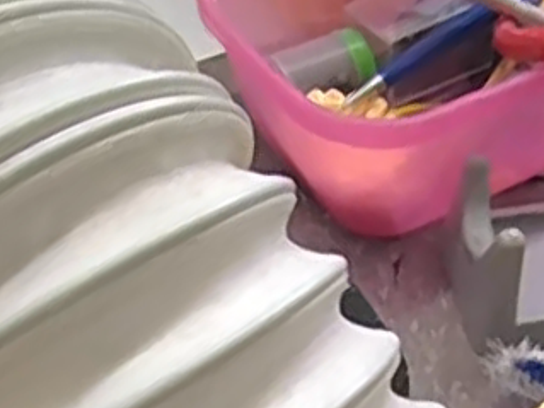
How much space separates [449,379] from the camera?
11.25 inches

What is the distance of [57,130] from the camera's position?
10.1 centimetres

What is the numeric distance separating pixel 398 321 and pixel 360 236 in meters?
0.037

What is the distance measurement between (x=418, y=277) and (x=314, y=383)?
0.218 m

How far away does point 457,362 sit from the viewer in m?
0.290

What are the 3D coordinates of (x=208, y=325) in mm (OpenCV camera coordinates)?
(-6, 12, 100)

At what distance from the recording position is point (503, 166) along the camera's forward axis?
345 millimetres

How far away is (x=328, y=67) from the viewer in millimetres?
360

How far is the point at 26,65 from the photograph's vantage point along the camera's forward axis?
0.348 ft

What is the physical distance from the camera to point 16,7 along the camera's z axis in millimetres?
107

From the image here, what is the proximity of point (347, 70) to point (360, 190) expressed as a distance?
6.0cm

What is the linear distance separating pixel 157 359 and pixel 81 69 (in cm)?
3.3

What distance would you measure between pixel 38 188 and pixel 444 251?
241 millimetres

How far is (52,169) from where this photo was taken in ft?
0.326

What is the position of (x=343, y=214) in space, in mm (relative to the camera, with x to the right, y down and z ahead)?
(24, 3, 327)

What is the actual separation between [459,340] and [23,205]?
0.711ft

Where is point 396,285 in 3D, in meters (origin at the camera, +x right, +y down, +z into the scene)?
(0.040, 0.026, 0.314)

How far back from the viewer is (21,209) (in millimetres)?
98
